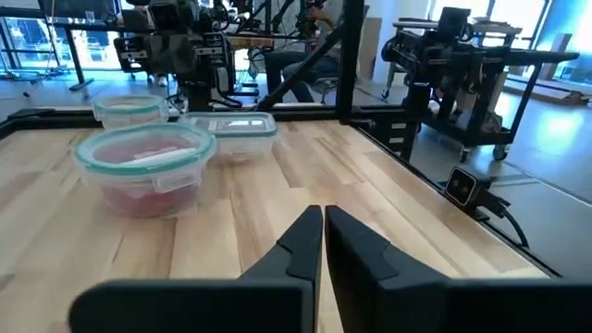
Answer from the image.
Find which of the spot at 525,205 and the spot at 414,190 lies farther from the camera.
Options: the spot at 525,205 | the spot at 414,190
Answer: the spot at 525,205
The spot at 38,301 is how far from the camera?
Options: 0.53 m | 0.13 m | 0.26 m
Answer: 0.26 m
Tell me the distance from the viewpoint to the spot at 486,275.
Options: 0.21 m | 0.32 m
Answer: 0.32 m
Checking: how far is the spot at 63,91 from my camera right now?
Options: 3.22 m | 1.56 m
Answer: 3.22 m
Tell me how far into the scene the spot at 340,96 sits, measured from the camera.
Options: 0.81 m | 1.66 m
Answer: 0.81 m
Q: distance between the spot at 340,96 and the spot at 22,17?
Options: 4.38 m | 7.02 m | 2.73 m
Answer: 4.38 m
